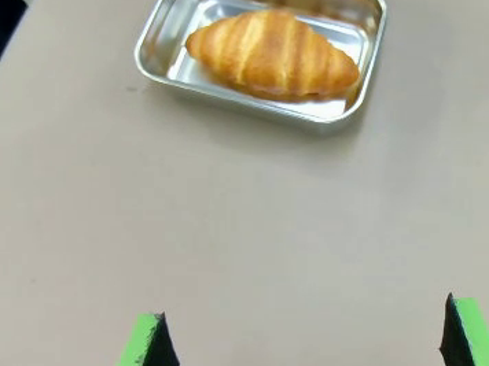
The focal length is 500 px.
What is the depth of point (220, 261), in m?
0.386
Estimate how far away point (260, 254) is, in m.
0.386
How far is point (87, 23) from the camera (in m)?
0.455
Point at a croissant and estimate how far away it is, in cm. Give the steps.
Position in the image: (267, 55)
Opposite edges: (192, 55), (346, 55)
Size in the image = 346 - 192 = 154 px
Actual size ≈ 12.9 cm
Distance = focal length × actual size / size in the image = 500 × 12.9 / 154 = 41.9 cm
